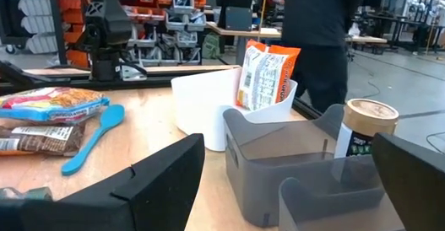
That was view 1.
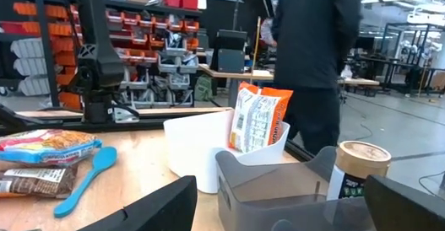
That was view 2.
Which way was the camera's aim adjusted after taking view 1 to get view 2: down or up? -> up
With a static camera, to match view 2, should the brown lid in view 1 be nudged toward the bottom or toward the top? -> toward the bottom
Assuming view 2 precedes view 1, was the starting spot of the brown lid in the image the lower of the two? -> yes
